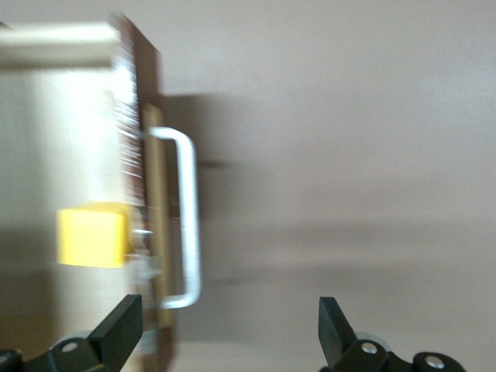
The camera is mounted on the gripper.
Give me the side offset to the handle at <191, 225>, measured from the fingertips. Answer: Approximately 0.042 m to the left.
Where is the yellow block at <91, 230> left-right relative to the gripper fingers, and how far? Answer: Looks like 0.115 m to the left.
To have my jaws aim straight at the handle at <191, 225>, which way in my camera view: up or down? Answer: That's a move up.
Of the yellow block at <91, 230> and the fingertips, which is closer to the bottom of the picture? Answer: The fingertips are closer to the bottom edge than the yellow block at <91, 230>.
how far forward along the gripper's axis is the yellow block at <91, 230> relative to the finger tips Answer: 0.074 m forward.
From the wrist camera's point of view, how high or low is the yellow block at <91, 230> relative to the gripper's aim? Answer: About 0.023 m up.
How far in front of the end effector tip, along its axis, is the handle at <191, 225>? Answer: 0.108 m from the fingertips.
